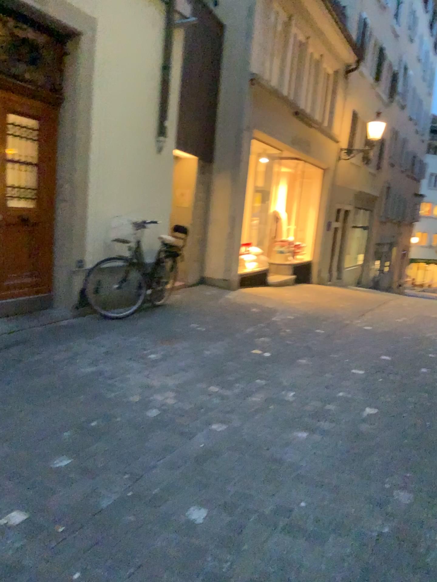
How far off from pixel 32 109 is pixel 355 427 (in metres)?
4.13

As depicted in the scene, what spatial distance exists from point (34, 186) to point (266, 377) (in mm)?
3006

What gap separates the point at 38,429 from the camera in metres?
2.68

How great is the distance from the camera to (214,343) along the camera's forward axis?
15.9ft

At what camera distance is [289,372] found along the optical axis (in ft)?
13.6

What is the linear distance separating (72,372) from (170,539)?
190 centimetres

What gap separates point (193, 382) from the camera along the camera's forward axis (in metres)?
3.71

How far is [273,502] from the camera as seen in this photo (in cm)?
221

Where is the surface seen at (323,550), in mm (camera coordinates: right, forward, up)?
(418, 1918, -1052)

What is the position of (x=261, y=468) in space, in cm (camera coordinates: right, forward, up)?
(23, 251, -95)

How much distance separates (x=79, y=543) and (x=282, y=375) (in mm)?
2458

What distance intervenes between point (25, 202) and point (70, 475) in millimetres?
3255

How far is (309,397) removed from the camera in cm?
358

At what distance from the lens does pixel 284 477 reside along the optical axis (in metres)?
2.44

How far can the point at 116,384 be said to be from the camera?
11.4ft

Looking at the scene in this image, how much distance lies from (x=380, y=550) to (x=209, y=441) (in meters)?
1.09

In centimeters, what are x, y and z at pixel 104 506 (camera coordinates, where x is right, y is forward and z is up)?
(-49, 210, -97)

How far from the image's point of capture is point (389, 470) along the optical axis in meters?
2.58
